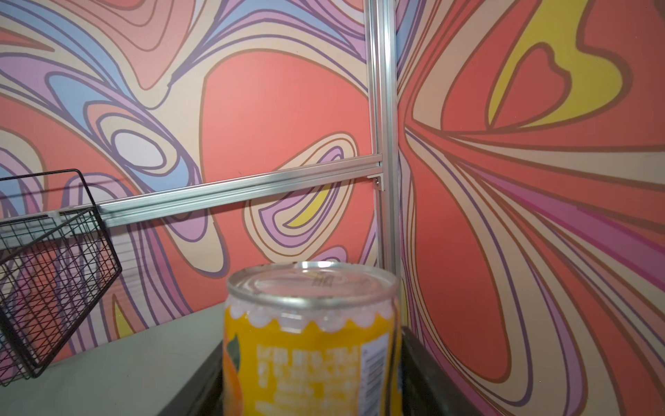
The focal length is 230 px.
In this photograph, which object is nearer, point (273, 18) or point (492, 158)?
point (492, 158)

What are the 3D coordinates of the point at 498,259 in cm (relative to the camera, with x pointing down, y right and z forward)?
(5.4, 19.8, 25.6)

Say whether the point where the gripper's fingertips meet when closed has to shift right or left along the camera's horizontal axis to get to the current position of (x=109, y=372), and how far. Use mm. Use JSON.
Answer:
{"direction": "left", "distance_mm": 168}

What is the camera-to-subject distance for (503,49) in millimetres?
212

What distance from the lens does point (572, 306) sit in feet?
0.654

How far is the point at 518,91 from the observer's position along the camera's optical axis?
0.682ft

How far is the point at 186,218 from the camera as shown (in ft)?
1.200

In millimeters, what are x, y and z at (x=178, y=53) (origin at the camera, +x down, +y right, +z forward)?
(-197, -192, 319)

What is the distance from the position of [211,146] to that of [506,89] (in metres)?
0.365

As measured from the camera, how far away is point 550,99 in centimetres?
18.7

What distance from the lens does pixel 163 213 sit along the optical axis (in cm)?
31.8

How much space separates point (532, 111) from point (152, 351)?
384mm

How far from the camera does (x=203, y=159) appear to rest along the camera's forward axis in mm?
355

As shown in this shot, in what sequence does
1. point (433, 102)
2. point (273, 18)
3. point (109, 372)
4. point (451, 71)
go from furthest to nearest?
point (273, 18), point (433, 102), point (451, 71), point (109, 372)

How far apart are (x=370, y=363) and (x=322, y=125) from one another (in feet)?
1.204

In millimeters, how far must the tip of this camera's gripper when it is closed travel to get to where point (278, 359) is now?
39

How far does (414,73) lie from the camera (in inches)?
12.93

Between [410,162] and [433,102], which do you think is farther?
[410,162]

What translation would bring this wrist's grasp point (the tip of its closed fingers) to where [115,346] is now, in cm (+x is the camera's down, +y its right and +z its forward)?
(7.0, -18.6, 12.0)

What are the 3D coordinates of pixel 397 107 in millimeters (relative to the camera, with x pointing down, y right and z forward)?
(-152, 127, 379)

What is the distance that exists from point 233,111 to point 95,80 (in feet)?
0.560

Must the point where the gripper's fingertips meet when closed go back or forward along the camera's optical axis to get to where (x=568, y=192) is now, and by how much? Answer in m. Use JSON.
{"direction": "forward", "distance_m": 0.093}

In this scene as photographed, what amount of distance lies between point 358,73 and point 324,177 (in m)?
0.172

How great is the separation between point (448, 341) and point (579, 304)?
0.676 feet

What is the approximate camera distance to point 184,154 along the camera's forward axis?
0.347m

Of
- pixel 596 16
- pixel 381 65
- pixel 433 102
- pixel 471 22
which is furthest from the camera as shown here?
pixel 381 65

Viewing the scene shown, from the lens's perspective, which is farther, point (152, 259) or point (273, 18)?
point (152, 259)
